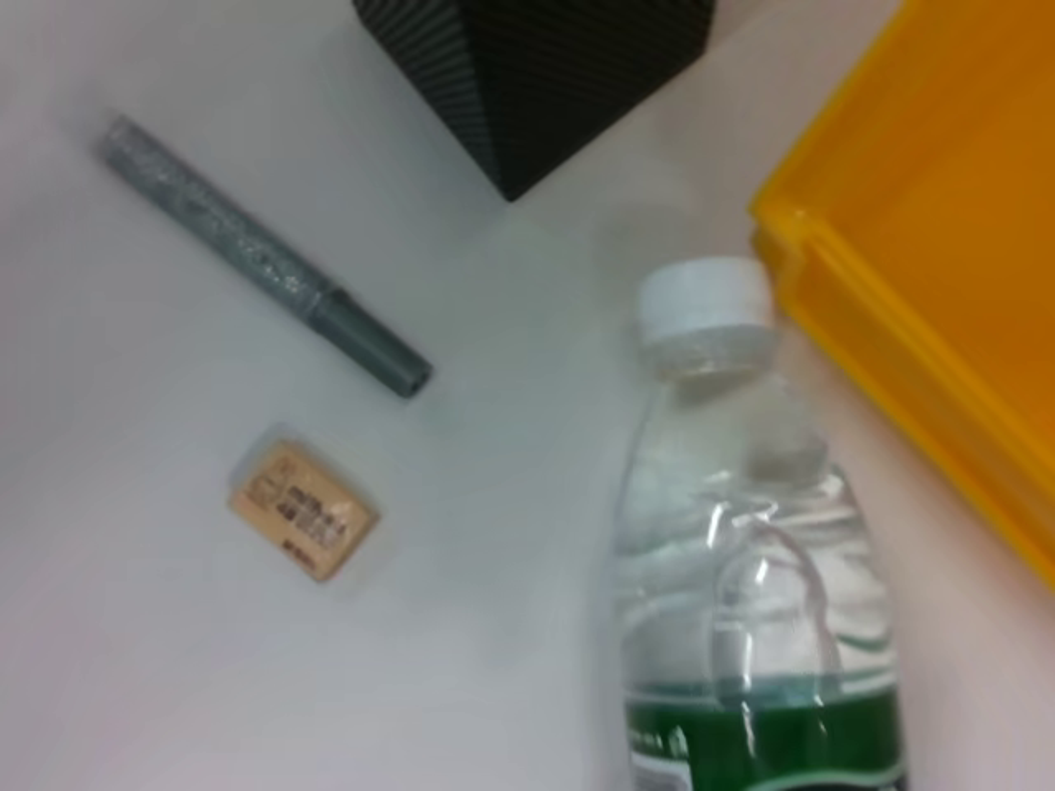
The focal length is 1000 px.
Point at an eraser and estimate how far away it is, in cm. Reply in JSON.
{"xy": [302, 506], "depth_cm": 25.4}
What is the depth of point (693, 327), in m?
0.231
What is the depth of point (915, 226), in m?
0.271
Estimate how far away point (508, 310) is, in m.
0.273
